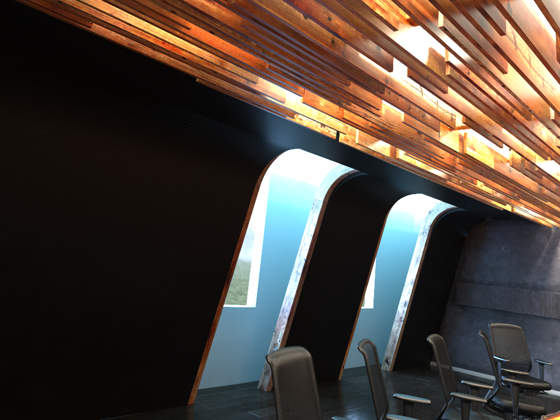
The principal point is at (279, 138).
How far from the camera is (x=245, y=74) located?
3.21m

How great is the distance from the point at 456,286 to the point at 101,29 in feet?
31.2

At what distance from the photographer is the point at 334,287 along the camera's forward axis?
24.0ft

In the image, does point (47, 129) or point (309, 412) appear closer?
point (309, 412)

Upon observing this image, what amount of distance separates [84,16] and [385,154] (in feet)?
10.5

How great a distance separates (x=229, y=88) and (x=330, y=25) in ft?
4.03

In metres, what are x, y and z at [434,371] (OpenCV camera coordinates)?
(3.05, 4.59, 9.46)

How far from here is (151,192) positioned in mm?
4891

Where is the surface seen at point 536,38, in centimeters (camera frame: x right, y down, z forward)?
(129, -50, 240)

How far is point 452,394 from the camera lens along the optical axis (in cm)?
420

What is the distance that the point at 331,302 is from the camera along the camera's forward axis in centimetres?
731

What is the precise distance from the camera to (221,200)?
5.53 meters

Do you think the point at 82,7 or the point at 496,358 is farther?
the point at 496,358

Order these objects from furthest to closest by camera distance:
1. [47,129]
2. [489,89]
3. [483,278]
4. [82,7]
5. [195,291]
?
[483,278]
[195,291]
[47,129]
[489,89]
[82,7]

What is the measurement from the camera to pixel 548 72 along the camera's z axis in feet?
9.95

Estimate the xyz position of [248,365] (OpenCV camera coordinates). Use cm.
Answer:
(-46, 335, 707)

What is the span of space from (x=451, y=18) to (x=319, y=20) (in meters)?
0.61

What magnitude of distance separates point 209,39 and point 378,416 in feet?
9.30

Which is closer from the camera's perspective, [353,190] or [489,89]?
[489,89]

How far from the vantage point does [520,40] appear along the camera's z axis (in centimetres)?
265

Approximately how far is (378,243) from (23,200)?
5.59m

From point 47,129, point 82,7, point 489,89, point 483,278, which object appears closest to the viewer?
point 82,7

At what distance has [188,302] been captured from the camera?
17.8 feet
